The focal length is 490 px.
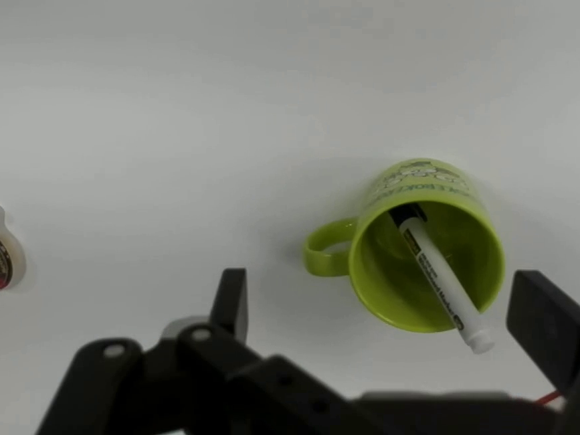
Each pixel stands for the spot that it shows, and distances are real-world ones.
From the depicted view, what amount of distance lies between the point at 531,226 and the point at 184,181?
0.860 feet

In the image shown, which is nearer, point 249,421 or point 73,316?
point 249,421

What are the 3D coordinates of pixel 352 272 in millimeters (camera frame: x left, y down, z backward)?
(-36, 32, -283)

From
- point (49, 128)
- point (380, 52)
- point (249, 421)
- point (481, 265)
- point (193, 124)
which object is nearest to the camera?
point (249, 421)

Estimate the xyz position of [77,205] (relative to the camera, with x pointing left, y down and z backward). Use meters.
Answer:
(0.184, -0.010, -0.427)

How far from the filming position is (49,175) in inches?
16.62

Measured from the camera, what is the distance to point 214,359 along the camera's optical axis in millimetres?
105

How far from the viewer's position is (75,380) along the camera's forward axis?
0.320 ft

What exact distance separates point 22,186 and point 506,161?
1.298 ft

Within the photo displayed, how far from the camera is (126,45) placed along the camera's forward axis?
36.8 centimetres

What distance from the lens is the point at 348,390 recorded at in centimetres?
43.0

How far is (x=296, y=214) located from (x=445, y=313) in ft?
0.458

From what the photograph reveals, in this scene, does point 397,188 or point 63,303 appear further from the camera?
point 63,303

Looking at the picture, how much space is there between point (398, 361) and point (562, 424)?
34.8cm

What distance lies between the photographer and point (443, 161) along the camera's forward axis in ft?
1.133

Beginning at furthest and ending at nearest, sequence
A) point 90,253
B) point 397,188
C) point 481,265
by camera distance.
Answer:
1. point 90,253
2. point 481,265
3. point 397,188

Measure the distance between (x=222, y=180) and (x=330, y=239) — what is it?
0.329ft

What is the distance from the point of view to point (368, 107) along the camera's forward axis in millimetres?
345

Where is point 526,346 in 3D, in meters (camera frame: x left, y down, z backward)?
(-0.072, 0.039, -0.149)

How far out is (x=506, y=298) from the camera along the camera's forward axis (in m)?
0.370

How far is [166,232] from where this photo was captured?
416 mm

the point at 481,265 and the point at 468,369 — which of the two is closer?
the point at 481,265

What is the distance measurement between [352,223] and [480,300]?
0.346ft
